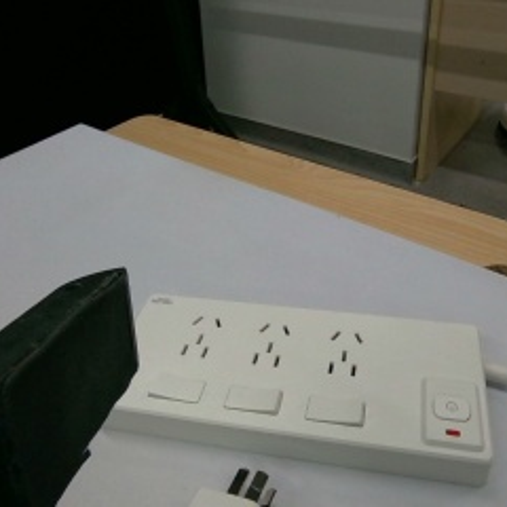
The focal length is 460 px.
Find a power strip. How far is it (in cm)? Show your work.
Position in the image: (349, 389)
Edges: (296, 457), (318, 310)
Span in pixels = √((318 - 296)² + (457 - 310)²) = 149 px
Real span ≈ 8.7 cm
Depth = focal length · real span / span in pixels = 460 · 8.7 / 149 = 26.9 cm
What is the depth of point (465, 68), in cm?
132.9
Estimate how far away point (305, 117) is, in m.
1.727
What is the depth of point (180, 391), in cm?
24.9
